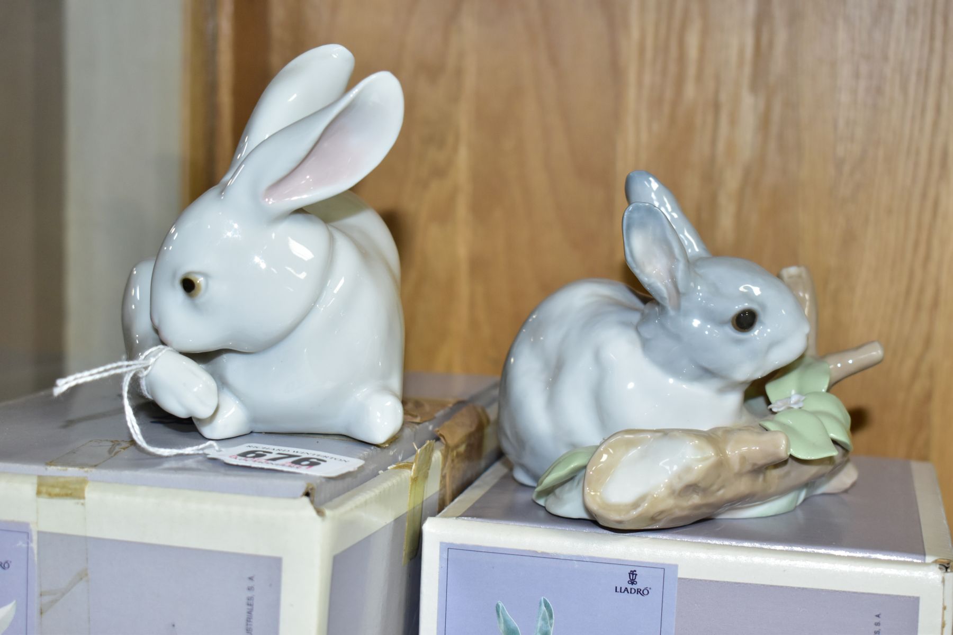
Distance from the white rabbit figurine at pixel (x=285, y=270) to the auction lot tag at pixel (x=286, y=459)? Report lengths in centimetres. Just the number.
6.1

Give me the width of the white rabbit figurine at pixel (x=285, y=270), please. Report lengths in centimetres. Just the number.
8.0

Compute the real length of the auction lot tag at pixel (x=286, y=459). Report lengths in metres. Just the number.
0.049

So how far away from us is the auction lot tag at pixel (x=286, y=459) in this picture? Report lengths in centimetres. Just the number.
44.6

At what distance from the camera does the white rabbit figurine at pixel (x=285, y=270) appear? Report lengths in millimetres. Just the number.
453

